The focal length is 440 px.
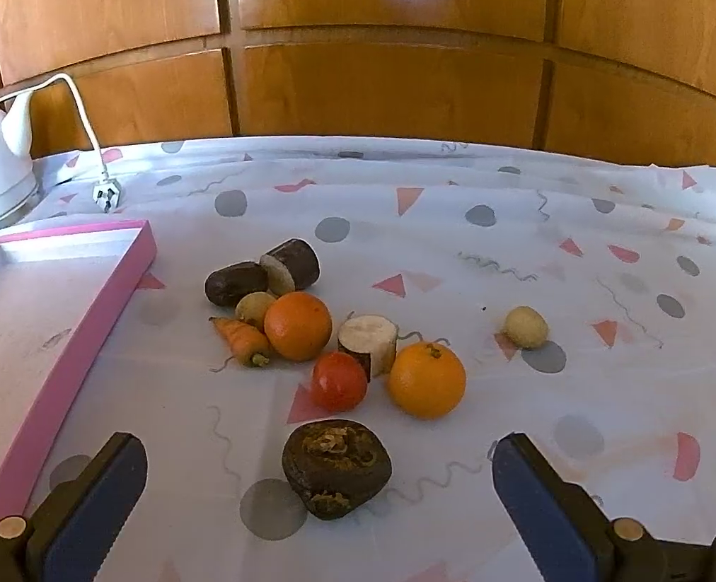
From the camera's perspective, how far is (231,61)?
45.7cm

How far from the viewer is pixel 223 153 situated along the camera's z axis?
0.49 meters

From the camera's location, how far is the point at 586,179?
0.48 metres

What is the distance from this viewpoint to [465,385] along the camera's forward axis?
21.4 cm

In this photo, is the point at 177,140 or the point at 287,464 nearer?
the point at 287,464

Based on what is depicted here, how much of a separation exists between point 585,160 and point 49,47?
2.384ft

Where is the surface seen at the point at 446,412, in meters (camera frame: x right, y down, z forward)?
(0.045, 0.061, 0.212)

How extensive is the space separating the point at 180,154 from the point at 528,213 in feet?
1.29

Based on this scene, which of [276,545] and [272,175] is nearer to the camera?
[276,545]

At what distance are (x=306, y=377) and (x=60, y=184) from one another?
0.49 m

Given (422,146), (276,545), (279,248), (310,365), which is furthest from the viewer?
(422,146)

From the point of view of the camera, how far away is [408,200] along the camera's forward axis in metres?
0.38

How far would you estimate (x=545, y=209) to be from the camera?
1.262 ft

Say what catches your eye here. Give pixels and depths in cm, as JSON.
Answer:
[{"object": "red tomato", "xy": [339, 380], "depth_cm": 21.4}, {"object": "small carrot", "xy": [243, 338], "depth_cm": 23.8}, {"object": "cut pale chunk", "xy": [368, 343], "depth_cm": 23.2}]

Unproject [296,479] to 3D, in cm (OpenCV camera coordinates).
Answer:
(-2.5, 7.8, 16.8)

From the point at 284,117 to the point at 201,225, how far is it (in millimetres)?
206

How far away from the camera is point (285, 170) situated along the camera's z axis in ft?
1.50

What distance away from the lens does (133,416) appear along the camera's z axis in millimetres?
204
